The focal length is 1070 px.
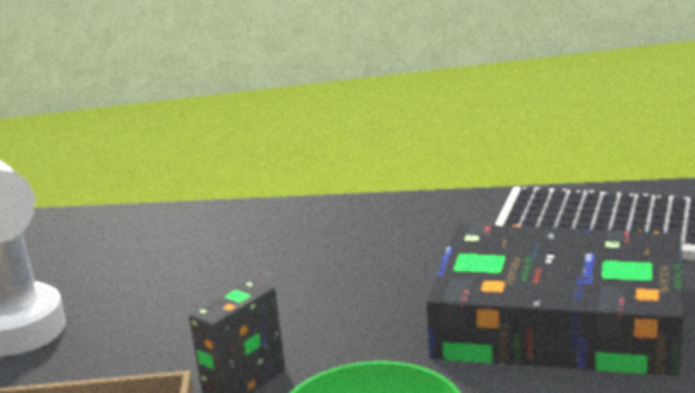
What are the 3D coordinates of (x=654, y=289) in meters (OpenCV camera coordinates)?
(0.264, 0.079, 0.905)

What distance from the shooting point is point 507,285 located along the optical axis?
0.931m

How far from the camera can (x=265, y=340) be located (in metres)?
0.911

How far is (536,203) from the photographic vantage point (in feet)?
3.890

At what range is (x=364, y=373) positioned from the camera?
864 millimetres

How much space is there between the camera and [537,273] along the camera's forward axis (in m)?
0.947

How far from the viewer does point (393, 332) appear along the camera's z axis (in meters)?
0.988

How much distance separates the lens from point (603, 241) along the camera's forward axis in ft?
3.268

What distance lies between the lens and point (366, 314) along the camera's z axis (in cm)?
102.1

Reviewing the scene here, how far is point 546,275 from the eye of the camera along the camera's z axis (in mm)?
943
